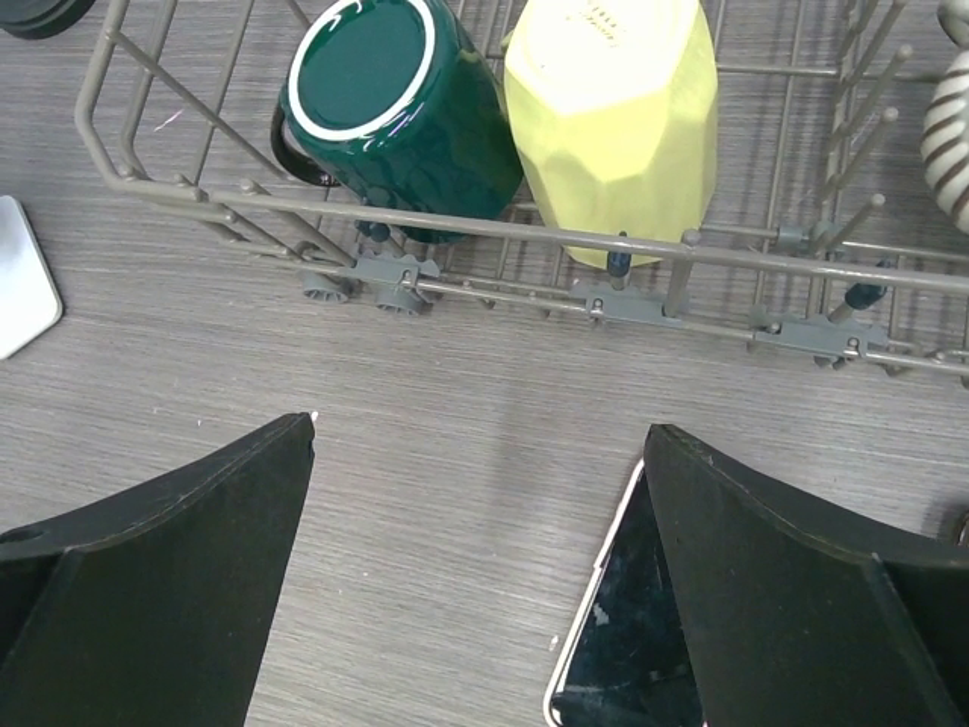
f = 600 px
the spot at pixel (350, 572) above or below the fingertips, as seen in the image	below
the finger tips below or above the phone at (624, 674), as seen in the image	above
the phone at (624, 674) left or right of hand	right
